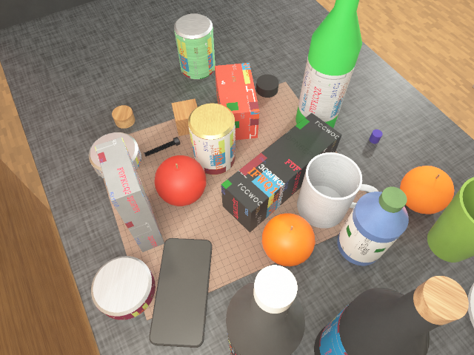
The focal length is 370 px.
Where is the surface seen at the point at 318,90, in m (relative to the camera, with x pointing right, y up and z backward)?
(0.134, 0.143, -0.612)

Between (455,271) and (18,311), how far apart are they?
0.845m

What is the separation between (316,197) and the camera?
0.539 metres

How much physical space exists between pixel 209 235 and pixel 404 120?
0.443m

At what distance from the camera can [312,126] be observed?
0.624 meters

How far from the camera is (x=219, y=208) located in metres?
0.626

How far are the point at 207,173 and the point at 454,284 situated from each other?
45.1cm

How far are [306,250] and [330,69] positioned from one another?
27.4 centimetres

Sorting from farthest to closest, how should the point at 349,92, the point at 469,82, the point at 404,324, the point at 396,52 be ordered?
the point at 396,52, the point at 469,82, the point at 349,92, the point at 404,324

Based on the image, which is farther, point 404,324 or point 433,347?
point 433,347

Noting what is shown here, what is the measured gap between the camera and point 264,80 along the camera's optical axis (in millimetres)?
754

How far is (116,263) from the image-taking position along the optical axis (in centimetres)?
54.0

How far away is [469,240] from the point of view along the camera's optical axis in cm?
39.3

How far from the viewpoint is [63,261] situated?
4.369ft

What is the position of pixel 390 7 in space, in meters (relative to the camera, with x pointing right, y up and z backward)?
(0.892, 0.991, -2.168)

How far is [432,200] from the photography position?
57.0 cm

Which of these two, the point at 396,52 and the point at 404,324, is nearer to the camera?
the point at 404,324
